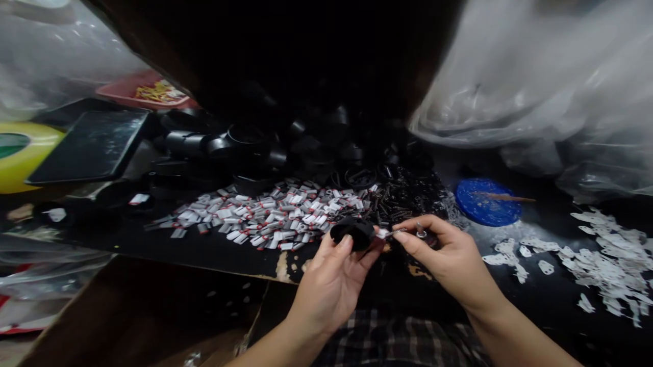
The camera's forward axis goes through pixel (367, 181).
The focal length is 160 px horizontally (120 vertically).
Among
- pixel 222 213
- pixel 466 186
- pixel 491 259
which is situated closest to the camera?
pixel 222 213

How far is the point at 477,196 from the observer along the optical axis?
0.304 m

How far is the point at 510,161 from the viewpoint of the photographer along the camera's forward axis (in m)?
0.384

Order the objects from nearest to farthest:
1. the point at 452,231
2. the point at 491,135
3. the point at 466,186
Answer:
the point at 452,231 → the point at 491,135 → the point at 466,186

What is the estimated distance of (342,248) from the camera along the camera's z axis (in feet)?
0.591

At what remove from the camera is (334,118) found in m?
0.273

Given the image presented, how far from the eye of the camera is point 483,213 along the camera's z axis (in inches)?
11.76

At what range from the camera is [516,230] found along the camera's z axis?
30.0 centimetres

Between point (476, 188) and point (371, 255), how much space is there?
27.5cm

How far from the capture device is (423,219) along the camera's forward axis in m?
0.182

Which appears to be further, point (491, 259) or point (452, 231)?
point (491, 259)

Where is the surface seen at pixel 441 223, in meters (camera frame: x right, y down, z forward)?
(0.079, 0.060, 0.176)

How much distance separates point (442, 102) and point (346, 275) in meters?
0.393

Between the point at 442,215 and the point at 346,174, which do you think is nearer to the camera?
the point at 346,174

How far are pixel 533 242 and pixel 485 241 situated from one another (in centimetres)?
8.7

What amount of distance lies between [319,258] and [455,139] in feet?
1.102

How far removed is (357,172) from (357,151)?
4.8 centimetres

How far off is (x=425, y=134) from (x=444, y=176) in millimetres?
124

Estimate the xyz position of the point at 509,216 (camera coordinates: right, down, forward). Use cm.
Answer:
(26.7, 8.7, 30.9)

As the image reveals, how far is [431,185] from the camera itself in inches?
12.27

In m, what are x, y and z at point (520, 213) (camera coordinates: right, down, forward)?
(0.293, 0.079, 0.316)

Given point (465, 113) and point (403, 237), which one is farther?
point (465, 113)

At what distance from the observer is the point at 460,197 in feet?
1.030
